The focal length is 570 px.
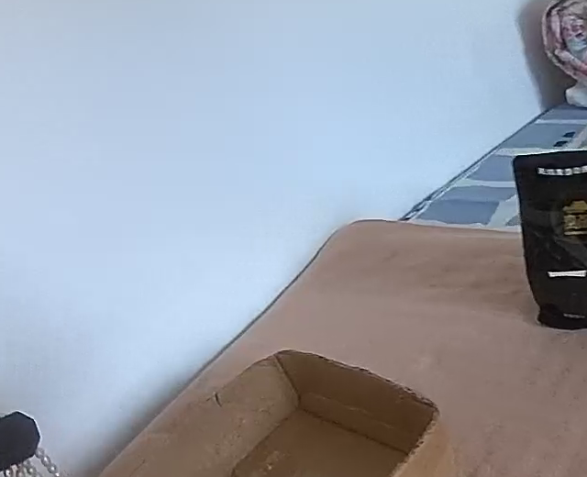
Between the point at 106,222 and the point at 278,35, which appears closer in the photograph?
the point at 106,222

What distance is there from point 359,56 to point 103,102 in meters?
0.36

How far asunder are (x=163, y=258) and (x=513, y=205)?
0.44m

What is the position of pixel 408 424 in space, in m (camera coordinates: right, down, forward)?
(0.073, 0.119, 0.342)

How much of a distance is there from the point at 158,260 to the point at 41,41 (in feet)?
0.82

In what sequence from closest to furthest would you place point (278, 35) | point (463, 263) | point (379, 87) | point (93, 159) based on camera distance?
1. point (93, 159)
2. point (463, 263)
3. point (278, 35)
4. point (379, 87)

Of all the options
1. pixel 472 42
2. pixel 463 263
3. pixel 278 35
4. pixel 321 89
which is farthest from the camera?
pixel 472 42

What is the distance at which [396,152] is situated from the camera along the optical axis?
79.9 cm

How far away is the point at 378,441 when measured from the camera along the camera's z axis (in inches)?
14.93

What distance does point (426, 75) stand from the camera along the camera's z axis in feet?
2.76

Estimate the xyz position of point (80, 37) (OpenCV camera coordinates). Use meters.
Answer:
(-0.206, -0.201, 0.491)

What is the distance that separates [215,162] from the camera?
1.977 ft

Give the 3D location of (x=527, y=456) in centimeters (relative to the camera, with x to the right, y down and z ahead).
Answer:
(15.1, 13.8, 32.2)

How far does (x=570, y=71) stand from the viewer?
1012mm

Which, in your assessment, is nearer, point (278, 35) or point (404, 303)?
point (404, 303)

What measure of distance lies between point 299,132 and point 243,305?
0.710 feet

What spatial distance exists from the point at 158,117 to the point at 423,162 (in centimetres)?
43.6

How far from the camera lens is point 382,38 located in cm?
77.3

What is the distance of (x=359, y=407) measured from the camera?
383 millimetres

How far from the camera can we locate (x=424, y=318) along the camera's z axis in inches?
20.02

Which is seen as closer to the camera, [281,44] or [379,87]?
[281,44]

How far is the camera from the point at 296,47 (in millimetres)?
671

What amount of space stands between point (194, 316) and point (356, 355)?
187 millimetres
